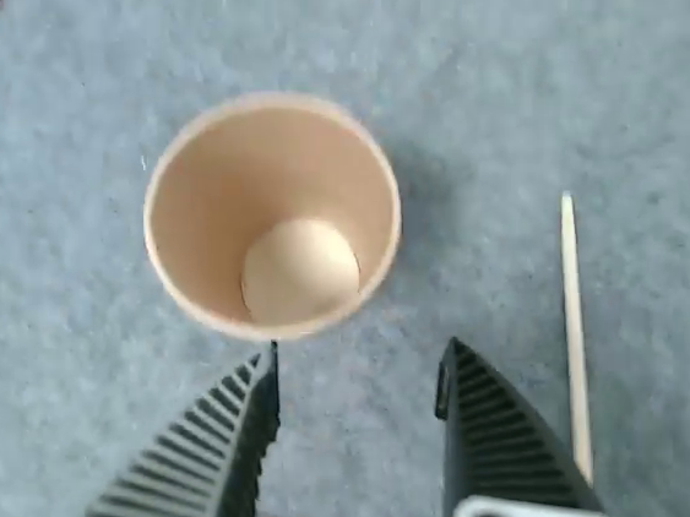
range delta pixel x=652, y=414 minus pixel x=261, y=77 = -3.6 centimeters.
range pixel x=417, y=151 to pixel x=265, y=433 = 18.0 centimeters.
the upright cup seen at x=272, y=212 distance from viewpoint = 25.2 centimeters.
